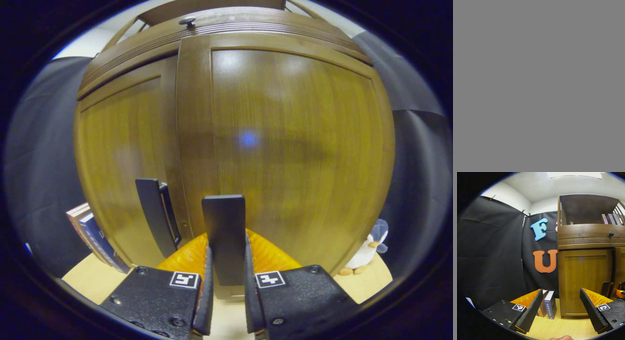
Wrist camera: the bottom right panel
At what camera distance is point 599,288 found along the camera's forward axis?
0.830 feet

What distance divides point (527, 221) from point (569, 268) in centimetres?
99.0

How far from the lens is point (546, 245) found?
0.87 meters

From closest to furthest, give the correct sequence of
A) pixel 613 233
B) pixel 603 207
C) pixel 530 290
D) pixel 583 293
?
pixel 583 293 < pixel 613 233 < pixel 603 207 < pixel 530 290

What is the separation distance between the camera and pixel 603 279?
0.25 meters

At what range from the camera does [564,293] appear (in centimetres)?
32.8

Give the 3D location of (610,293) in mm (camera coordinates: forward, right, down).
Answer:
(210, 334, 233)

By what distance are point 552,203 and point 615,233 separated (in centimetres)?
164.6

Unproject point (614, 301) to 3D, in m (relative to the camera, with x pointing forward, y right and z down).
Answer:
(0.043, 0.089, 0.073)

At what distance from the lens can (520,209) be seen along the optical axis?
52.48 inches

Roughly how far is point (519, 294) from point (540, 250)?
0.65 m

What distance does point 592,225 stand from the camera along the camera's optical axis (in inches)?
10.83

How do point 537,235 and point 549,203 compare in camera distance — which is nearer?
point 537,235

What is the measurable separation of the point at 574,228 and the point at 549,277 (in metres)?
0.67

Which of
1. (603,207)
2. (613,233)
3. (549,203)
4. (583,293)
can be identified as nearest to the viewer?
(583,293)

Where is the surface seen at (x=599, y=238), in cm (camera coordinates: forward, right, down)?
(25.6, 25.9, -9.7)

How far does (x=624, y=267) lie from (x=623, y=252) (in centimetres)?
8.9

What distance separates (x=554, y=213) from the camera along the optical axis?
0.89 meters

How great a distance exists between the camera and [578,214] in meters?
0.63

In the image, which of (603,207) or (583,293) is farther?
(603,207)

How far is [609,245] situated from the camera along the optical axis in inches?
9.03

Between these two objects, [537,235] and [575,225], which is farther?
[537,235]

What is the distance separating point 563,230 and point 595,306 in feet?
1.20
